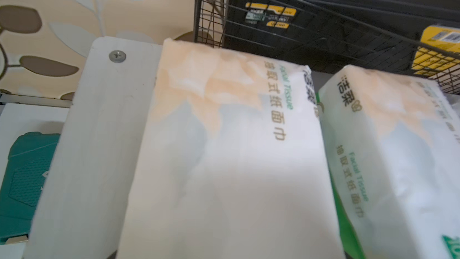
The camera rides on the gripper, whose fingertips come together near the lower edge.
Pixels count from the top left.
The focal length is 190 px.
- How far forward is the white tissue pack at (415, 181), measured from the fingertips along where the gripper points? Use millimeters.
- 15 mm.
- Relative to the gripper's current aim, how far over and up or down is the white tissue pack at (415, 181)? Use millimeters.
- Right: 96 mm; up: 30 mm.
